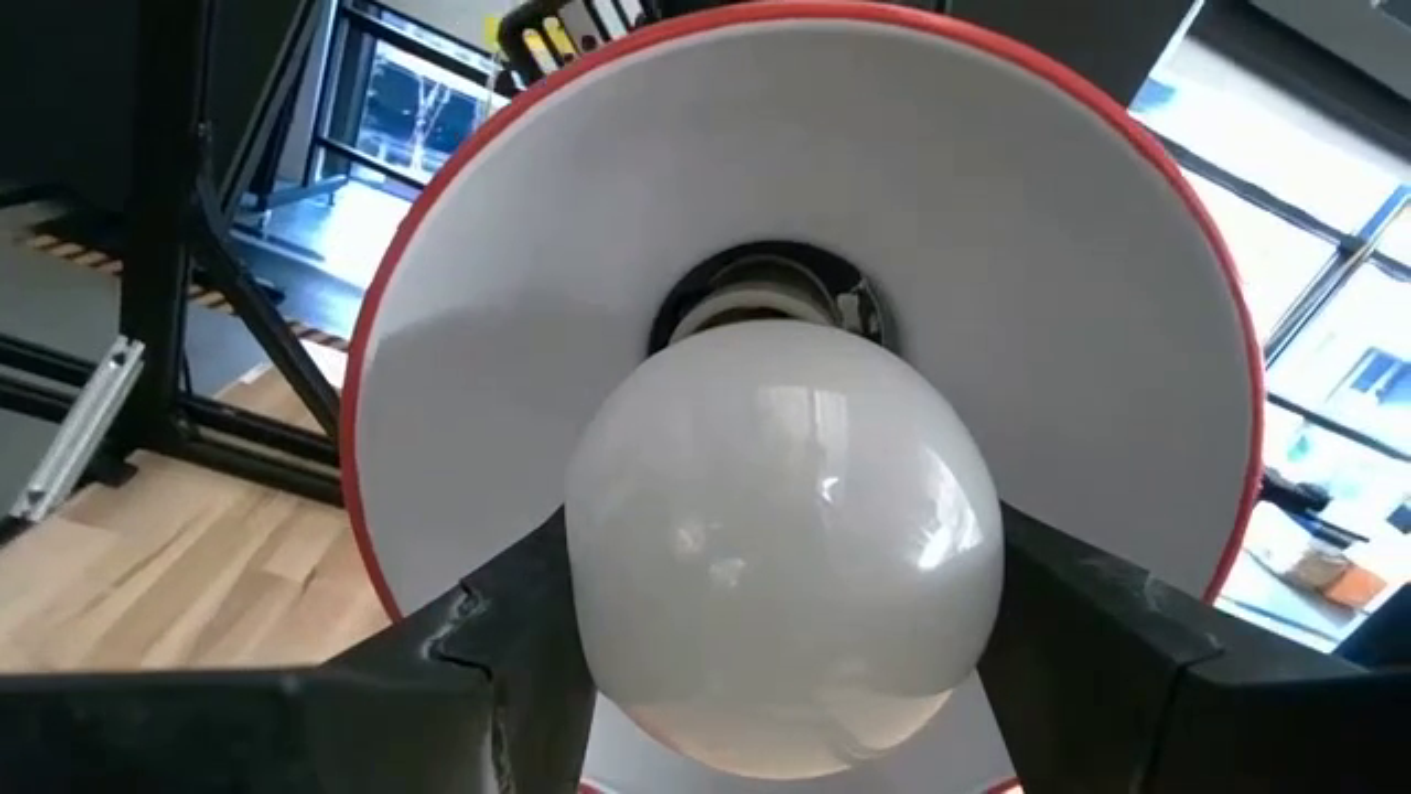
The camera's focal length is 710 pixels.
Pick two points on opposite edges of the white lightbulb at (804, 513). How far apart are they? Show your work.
Physical size ≈ 5.4 cm
Edge pixels: (629, 714), (924, 377)
Size in the image = √((924 - 629)² + (714 - 377)²) = 448 px
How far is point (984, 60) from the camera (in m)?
0.114
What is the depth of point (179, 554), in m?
0.558
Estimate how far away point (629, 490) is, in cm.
8.1
